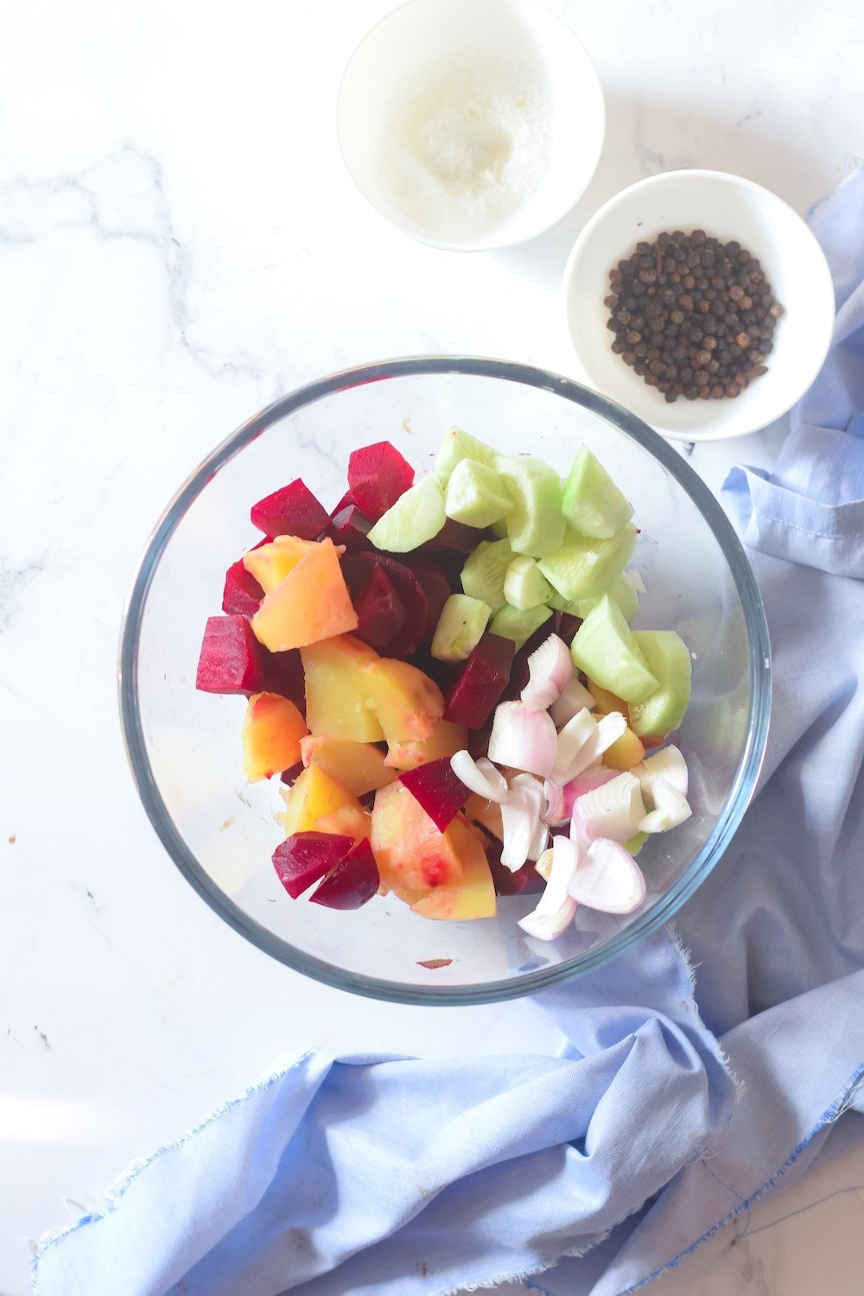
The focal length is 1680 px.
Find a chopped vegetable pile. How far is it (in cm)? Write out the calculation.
Pixel: (454, 686)
Opposite edges: (298, 479), (605, 911)
Span in pixels = √((605 - 298)² + (911 - 479)²) = 530 px
Real span ≈ 16.3 cm
Depth = focal length × real span / span in pixels = 1680 × 16.3 / 530 = 51.7 cm
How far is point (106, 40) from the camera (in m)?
0.607
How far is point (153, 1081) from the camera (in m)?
0.592
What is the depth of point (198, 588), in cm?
55.3
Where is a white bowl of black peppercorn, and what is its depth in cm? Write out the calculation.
Pixel: (698, 303)
Opposite edges: (597, 212), (802, 394)
Span in pixels = √((802 - 597)² + (394 - 212)²) = 274 px
Real span ≈ 9.6 cm
Depth = focal length × real span / span in pixels = 1680 × 9.6 / 274 = 58.9 cm
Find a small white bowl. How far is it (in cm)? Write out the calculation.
Pixel: (724, 223)
Opposite edges: (597, 212), (812, 378)
Span in pixels = √((812 - 597)² + (378 - 212)²) = 272 px
Real span ≈ 9.4 cm
Depth = focal length × real span / span in pixels = 1680 × 9.4 / 272 = 58.1 cm
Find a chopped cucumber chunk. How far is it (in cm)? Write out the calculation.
Pixel: (613, 653)
Opposite edges: (588, 613), (638, 731)
Span in pixels = √((638 - 588)² + (731 - 613)²) = 128 px
Real span ≈ 3.9 cm
Depth = focal length × real span / span in pixels = 1680 × 3.9 / 128 = 51.2 cm
